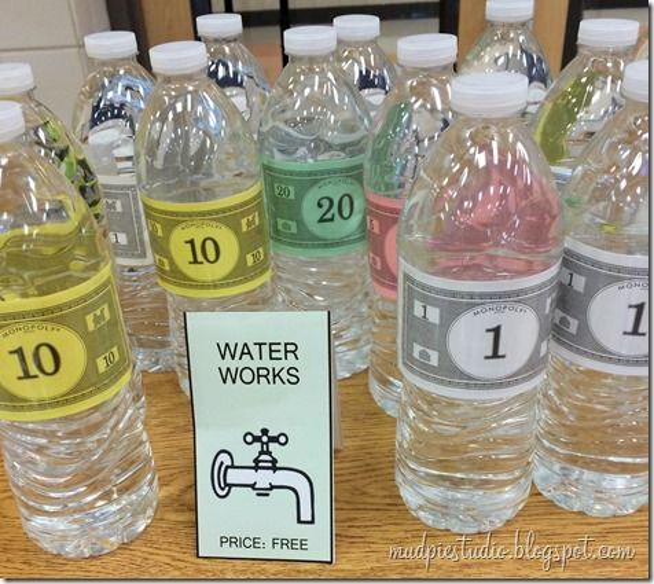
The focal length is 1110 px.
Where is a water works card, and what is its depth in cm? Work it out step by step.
Location: (263, 433)
Endpoints: (254, 312), (271, 557)
Span in the image = √((271 − 254)² + (557 − 312)²) = 246 px
Actual span ≈ 10.8 cm
Depth = focal length × actual span ÷ span in the image = 1110 × 10.8 ÷ 246 = 48.7 cm
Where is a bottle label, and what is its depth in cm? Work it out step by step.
Location: (474, 333)
Endpoints: (399, 334), (550, 330)
Span in the image = √((550 − 399)² + (334 − 330)²) = 151 px
Actual span ≈ 6.3 cm
Depth = focal length × actual span ÷ span in the image = 1110 × 6.3 ÷ 151 = 46.3 cm
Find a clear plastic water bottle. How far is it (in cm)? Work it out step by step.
Location: (474, 308)
Endpoints: (458, 531), (495, 73)
Span in the image = √((495 − 458)² + (531 − 73)²) = 459 px
Actual span ≈ 19.8 cm
Depth = focal length × actual span ÷ span in the image = 1110 × 19.8 ÷ 459 = 47.9 cm
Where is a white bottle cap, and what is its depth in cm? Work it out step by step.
Location: (489, 94)
Endpoints: (451, 98), (526, 92)
Span in the image = √((526 − 451)² + (98 − 92)²) = 75 px
Actual span ≈ 3.0 cm
Depth = focal length × actual span ÷ span in the image = 1110 × 3.0 ÷ 75 = 44.4 cm
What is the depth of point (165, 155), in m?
0.581
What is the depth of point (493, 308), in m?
0.454
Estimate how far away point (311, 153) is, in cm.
60.3
